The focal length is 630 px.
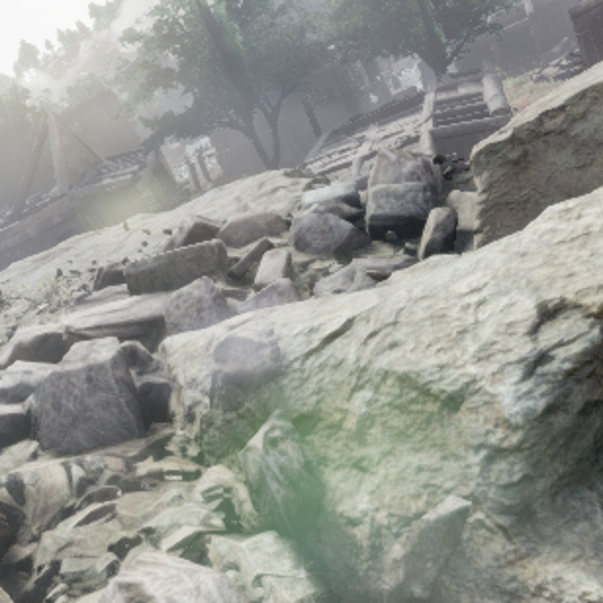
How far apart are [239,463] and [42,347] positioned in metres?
2.26

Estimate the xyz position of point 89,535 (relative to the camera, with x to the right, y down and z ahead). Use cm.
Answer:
(-77, 84, 218)

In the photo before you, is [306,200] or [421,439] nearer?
[421,439]

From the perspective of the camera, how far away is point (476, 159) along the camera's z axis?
142 inches

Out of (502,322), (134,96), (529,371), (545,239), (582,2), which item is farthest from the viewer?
(134,96)

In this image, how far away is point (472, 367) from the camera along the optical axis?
6.03 feet

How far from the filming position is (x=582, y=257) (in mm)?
1918

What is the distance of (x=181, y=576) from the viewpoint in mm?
1584

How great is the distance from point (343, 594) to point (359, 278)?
1.80m

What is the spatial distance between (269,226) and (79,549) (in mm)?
3123

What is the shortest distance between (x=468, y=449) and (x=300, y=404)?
0.65m

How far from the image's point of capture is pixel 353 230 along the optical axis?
424 cm

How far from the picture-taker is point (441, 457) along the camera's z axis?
73.3 inches

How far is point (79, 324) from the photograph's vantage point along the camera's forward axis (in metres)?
3.83

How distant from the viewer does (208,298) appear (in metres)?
3.51

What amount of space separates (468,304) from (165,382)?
1.63m

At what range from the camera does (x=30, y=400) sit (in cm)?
279

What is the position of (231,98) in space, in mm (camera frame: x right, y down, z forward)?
(-4055, -11541, 34917)

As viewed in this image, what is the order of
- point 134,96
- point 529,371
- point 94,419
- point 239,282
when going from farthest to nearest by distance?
point 134,96 > point 239,282 > point 94,419 > point 529,371

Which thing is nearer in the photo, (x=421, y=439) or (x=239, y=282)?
(x=421, y=439)

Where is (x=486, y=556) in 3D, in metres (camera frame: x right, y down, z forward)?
(0.44, 0.63, 1.72)

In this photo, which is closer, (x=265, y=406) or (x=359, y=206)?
(x=265, y=406)

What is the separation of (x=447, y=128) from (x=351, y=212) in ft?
58.2
